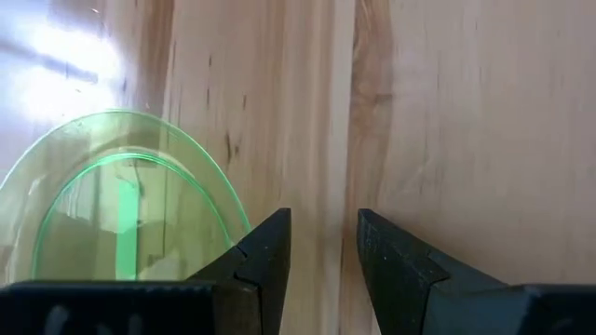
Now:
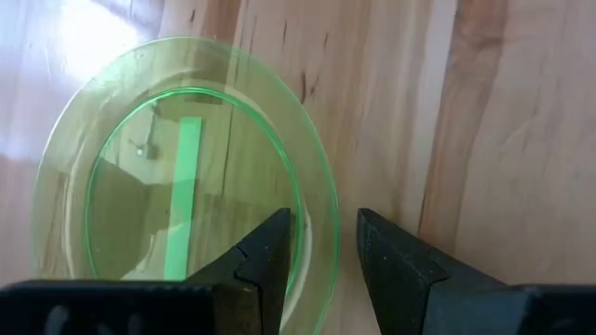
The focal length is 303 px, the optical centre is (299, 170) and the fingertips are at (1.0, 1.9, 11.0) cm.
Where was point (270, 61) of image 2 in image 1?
[197, 126]
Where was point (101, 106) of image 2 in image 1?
[45, 169]
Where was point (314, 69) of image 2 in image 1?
[236, 130]
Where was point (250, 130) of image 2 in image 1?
[184, 190]
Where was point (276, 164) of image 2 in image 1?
[209, 218]
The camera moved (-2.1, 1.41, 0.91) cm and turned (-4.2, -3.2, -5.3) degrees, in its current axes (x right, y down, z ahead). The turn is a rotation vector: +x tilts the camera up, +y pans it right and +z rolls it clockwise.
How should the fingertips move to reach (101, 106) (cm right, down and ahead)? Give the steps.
Same point in image 1: (45, 169)
Lens distortion: small
Without the rotation = (45, 169) rotated by (4.2, 3.2, 5.3) degrees = (73, 125)
Parallax in x = 73 - 101 = -28 px
Pixels from centre = 73 - 299 = -226 px
Depth = (focal length * move right - pixels from centre * move ahead) / parallax = (303 * (-2.1) - (-226) * 0.91) / (-28) = (-636.3 - (-205.66)) / (-28) = -430.64 / (-28) = 15.4 cm
Right of the camera ~ -10.3 cm
Down from the camera ~ -3.3 cm
Offset = (right, down, depth) - fingertips = (-10.3, -3.3, 15.4) - (1.0, 1.9, 11.0) = (-11.3, -5.2, 4.4) cm
Between the fingers? no
